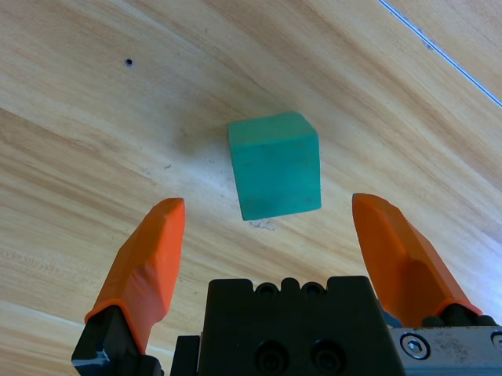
**Question:** From this photo, how wide is the green cube?
**Answer:** About 1.6 inches.

**Question:** What's the range from the camera to the green cube?
**Answer:** About 5.4 inches.

